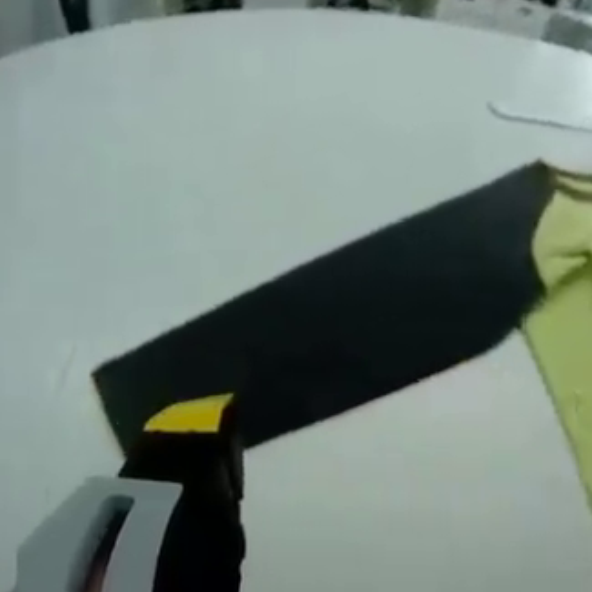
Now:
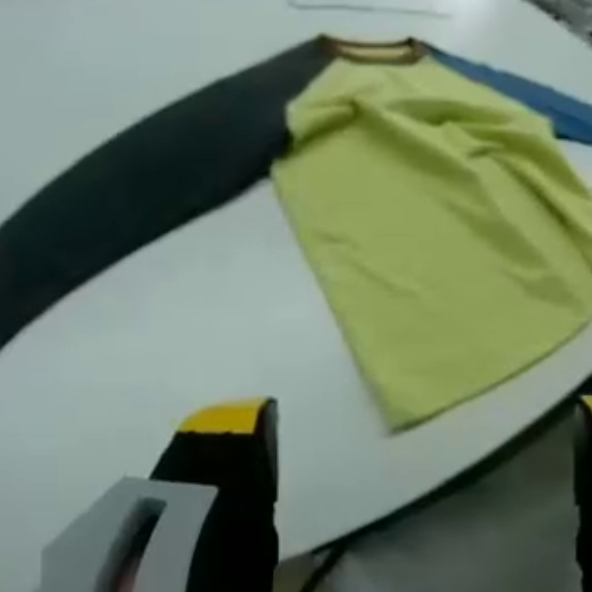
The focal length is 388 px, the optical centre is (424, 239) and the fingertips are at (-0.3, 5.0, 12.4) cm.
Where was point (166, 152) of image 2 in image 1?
[413, 281]
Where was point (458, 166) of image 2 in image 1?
out of view
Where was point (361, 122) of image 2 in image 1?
out of view
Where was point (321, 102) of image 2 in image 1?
[560, 250]
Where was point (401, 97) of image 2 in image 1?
out of view
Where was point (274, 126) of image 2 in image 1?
[521, 272]
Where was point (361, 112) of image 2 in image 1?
out of view
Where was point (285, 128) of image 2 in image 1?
[536, 278]
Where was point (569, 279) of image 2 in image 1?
out of view
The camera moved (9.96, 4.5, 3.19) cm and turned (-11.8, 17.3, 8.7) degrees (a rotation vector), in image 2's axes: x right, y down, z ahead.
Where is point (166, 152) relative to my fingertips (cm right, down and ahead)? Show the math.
Match in image 1: (413, 281)
Lens distortion: too large to triangulate
Depth ≈ 23.5 cm
Right of the camera ≈ -19.0 cm
Down from the camera ≈ -6.5 cm
From the fingertips = (right, down, depth) - fingertips = (-19.0, -6.5, 23.5) - (-0.3, 5.0, 12.4) = (-18.7, -11.5, 11.1) cm
If I closed now, would that point be between the fingertips? no
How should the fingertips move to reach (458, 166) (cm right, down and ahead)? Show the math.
Match in image 1: out of view, so can't triangulate
Depth ≈ 29.4 cm
Right of the camera = (x - centre x) * depth / focal length = (458 - 424) * 29.4 / 388 = 2.6 cm
Down from the camera = (y - centre y) * depth / focal length = (166 - 239) * 29.4 / 388 = -5.5 cm
From the fingertips = (right, down, depth) - fingertips = (2.6, -5.5, 29.4) - (-0.3, 5.0, 12.4) = (2.9, -10.5, 17.0) cm
If I closed now, would that point be between the fingertips? no
